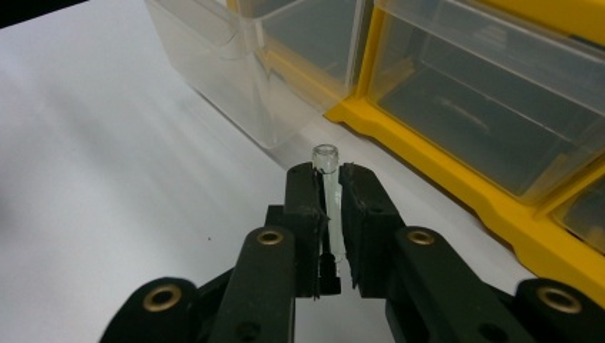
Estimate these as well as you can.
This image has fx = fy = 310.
Please determine how far apart pixel (189, 193) and the yellow organizer at (434, 152) are. In centimeters, please. A rough figure will do. Just the number.
Answer: 15
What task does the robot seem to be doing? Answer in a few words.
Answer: Putting a small vial in a drawer
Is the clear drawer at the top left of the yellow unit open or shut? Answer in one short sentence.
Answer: It is open.
depth from camera for the yellow organizer at (434, 152)
In centimeters, please. A rough figure will do. Just the number.
Answer: 18
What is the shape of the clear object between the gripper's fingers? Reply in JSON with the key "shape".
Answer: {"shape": "cylindrical"}
How far off is pixel (395, 53) from whoever took this picture (centimeters)? A rough figure will do. Just the number.
Answer: 17
